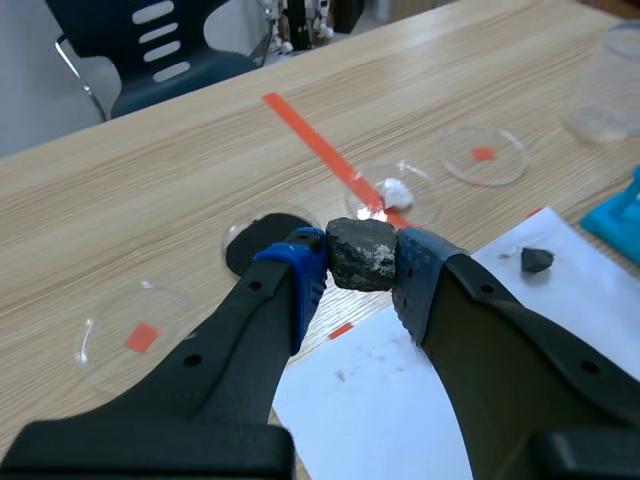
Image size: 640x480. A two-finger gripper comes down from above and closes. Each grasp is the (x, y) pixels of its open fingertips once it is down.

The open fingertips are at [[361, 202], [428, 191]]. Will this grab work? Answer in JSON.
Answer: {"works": true}

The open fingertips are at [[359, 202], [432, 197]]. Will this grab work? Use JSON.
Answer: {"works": true}

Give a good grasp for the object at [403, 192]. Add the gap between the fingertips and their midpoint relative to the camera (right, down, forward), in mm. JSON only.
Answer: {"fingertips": [[368, 201], [422, 193]], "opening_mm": 52, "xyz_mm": [67, -46, 367]}

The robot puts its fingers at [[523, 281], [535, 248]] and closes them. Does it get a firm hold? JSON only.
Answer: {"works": true}

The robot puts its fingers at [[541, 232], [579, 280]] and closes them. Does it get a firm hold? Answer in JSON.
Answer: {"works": false, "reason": "misses"}

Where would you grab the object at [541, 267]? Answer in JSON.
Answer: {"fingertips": [[505, 250], [558, 280]]}

